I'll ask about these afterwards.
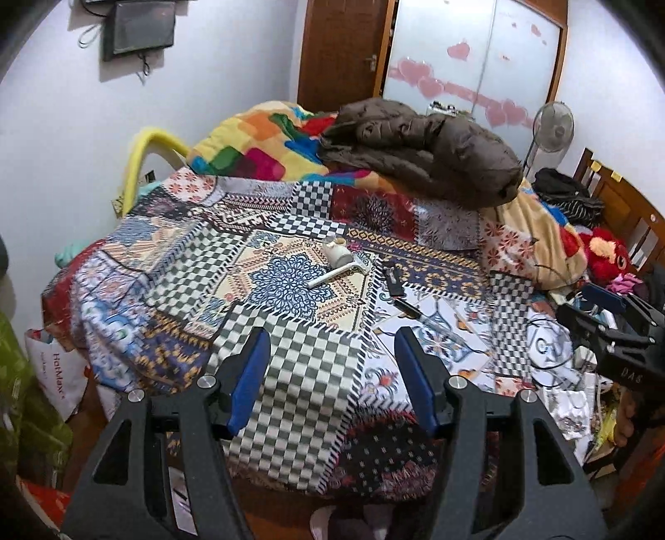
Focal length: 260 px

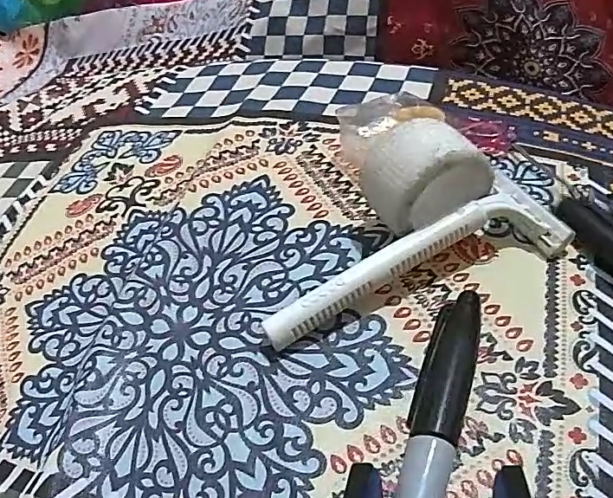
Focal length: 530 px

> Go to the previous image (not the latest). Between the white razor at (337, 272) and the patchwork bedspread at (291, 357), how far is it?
0.151 m
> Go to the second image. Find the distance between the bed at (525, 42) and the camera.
0.308 m
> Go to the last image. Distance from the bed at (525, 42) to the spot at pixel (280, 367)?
0.275 m
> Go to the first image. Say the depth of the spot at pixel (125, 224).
0.405 m
